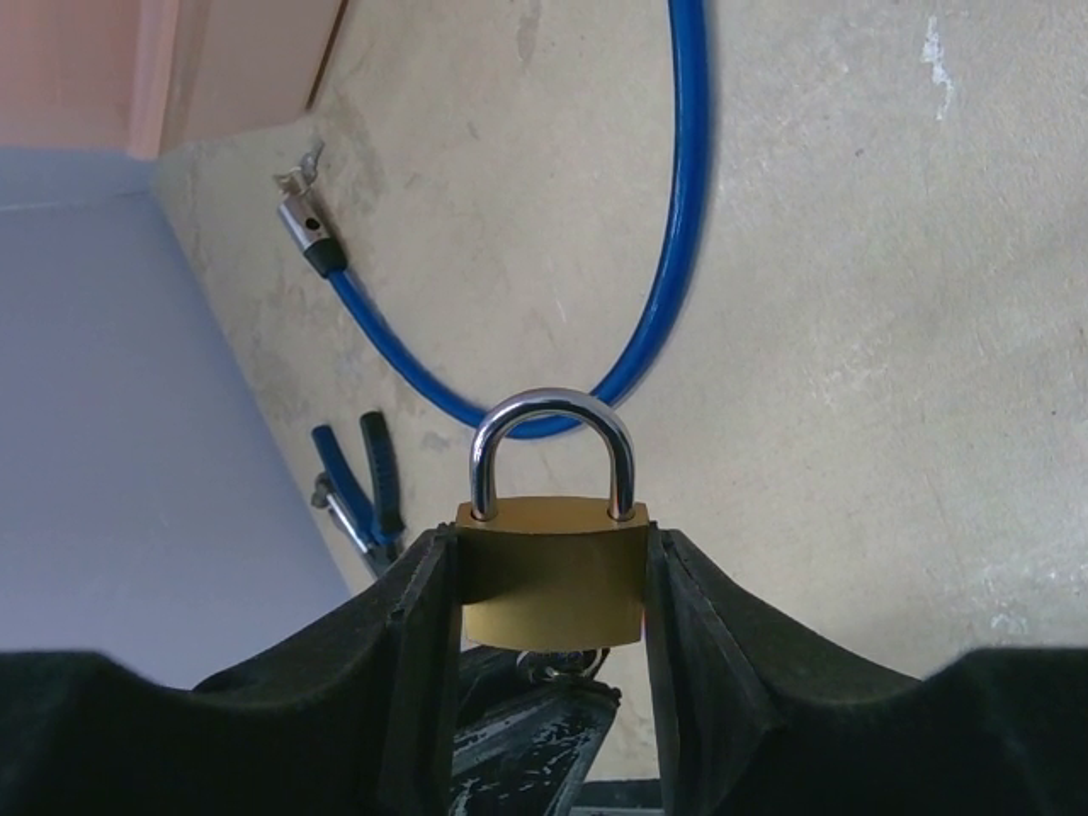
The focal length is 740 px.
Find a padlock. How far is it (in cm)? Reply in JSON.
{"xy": [551, 548], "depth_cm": 14.5}
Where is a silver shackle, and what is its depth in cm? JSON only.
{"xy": [577, 403], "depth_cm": 14.6}
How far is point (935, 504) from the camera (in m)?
0.27
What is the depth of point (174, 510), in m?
0.70
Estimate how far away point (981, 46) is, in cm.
21.8
